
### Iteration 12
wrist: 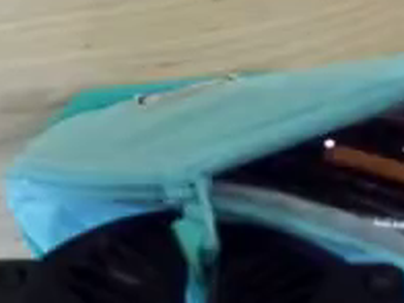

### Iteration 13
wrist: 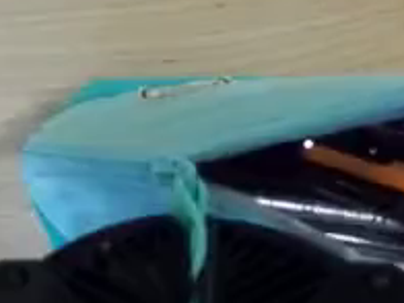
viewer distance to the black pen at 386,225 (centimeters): 27
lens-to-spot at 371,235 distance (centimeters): 27
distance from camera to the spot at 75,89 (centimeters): 31
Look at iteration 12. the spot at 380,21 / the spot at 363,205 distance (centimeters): 8
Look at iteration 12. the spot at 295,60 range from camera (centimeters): 28
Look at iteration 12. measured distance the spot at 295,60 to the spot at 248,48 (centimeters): 2
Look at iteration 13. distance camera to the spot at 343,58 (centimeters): 32
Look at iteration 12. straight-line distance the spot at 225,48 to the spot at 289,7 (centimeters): 3
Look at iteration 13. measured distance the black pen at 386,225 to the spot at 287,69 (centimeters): 8
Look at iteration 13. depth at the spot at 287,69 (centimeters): 32
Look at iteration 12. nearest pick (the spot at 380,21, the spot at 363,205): spot at 363,205
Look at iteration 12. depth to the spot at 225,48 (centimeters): 28
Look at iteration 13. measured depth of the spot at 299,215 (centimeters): 26
